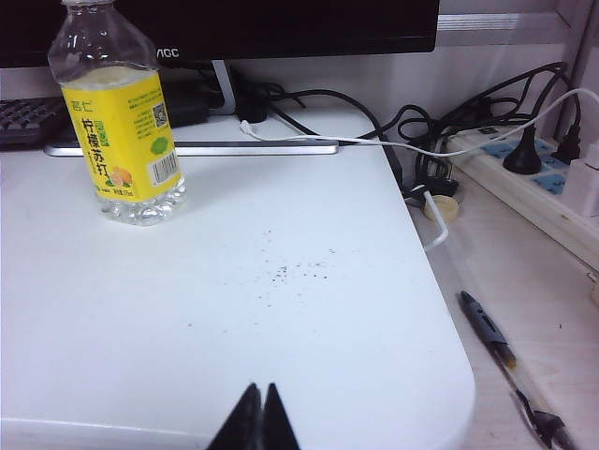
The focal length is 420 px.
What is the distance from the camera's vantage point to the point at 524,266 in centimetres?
36.3

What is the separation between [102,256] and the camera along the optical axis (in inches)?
11.74

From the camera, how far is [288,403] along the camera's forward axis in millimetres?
198

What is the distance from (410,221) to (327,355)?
141mm

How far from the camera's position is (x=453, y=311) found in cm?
32.2

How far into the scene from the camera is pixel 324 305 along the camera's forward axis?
0.823ft

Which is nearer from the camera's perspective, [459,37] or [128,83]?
[128,83]

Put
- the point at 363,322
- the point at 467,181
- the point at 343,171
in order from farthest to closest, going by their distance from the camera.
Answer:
the point at 467,181 → the point at 343,171 → the point at 363,322

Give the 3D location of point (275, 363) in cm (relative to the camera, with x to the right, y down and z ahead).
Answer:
(-1.5, 7.1, 21.7)

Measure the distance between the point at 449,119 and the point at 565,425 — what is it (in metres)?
0.40

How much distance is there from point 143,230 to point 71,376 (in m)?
0.13

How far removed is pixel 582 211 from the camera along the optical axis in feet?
1.20

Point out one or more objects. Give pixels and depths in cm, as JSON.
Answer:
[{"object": "power strip", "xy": [533, 179], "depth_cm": 42.3}, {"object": "capless bottle", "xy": [118, 112], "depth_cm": 27.5}, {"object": "pen", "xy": [496, 342], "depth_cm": 28.5}]

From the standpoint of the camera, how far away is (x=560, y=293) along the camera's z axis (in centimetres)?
33.4

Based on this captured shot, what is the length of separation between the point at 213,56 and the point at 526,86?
0.38 m

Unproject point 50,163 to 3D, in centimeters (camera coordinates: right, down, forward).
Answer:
(-26.0, -6.1, 43.6)

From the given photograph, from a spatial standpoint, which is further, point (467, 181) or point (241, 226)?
point (467, 181)

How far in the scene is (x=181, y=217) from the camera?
0.34 m
